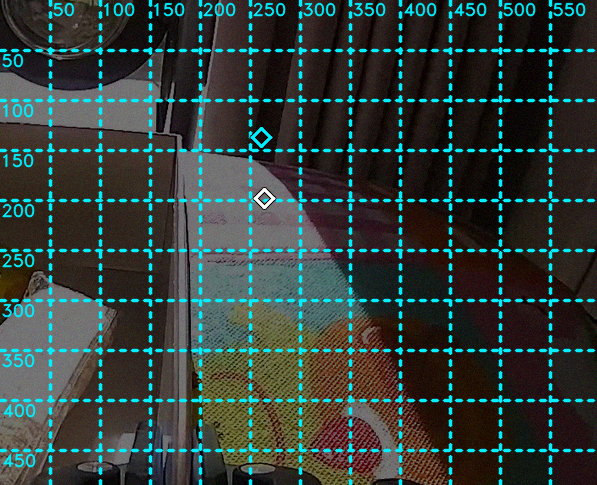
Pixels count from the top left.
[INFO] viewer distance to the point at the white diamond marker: 34.9 centimetres
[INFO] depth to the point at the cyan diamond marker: 58.7 centimetres
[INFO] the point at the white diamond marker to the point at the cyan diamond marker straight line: 24.9 centimetres
